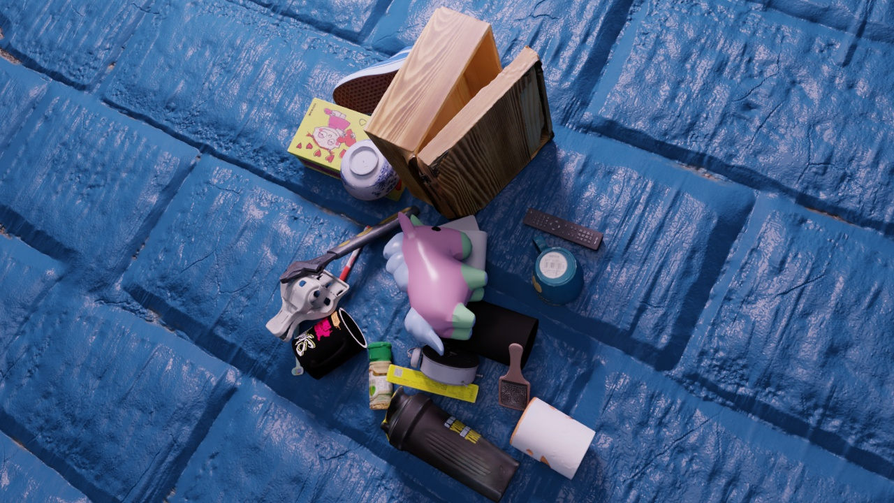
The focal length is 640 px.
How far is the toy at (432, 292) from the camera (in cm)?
98.9
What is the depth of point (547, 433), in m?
0.933
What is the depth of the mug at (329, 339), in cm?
107.7
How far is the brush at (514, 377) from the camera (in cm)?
99.6
